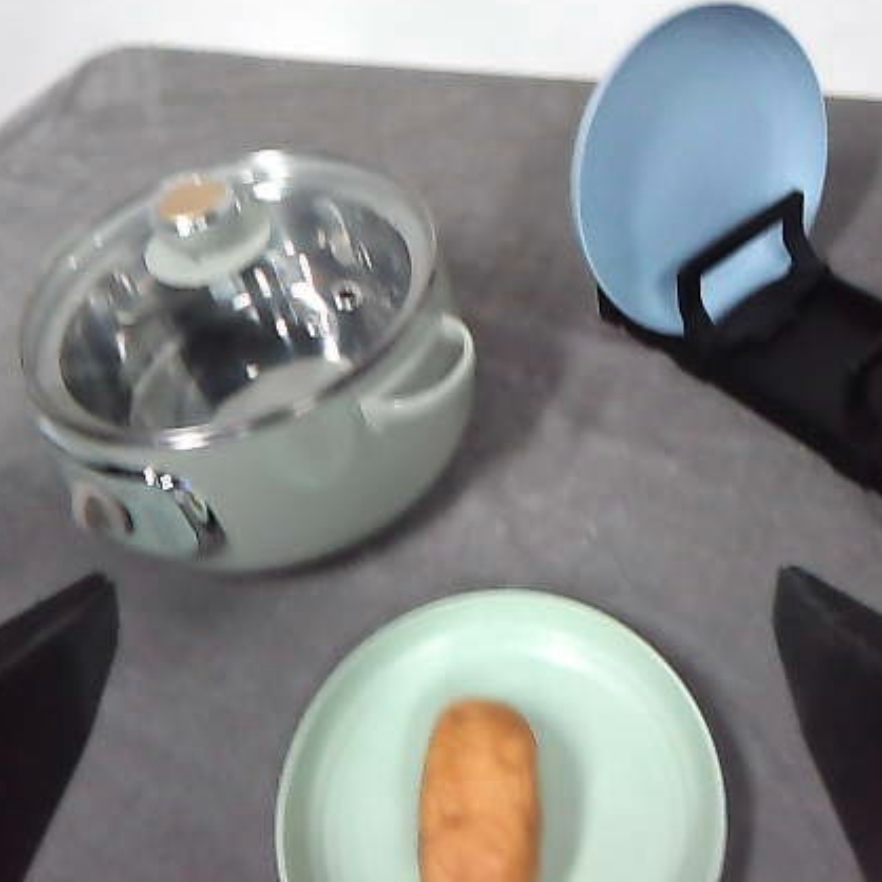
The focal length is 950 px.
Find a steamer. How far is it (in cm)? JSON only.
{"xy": [262, 366], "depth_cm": 64.1}
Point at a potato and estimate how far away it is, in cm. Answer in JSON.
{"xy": [482, 790], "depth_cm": 40.1}
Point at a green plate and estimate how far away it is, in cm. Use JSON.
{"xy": [640, 735], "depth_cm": 45.1}
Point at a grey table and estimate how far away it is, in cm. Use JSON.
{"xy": [598, 482], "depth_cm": 56.4}
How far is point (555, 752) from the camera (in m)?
0.455
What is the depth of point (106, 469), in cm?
48.6
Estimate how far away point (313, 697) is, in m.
0.502
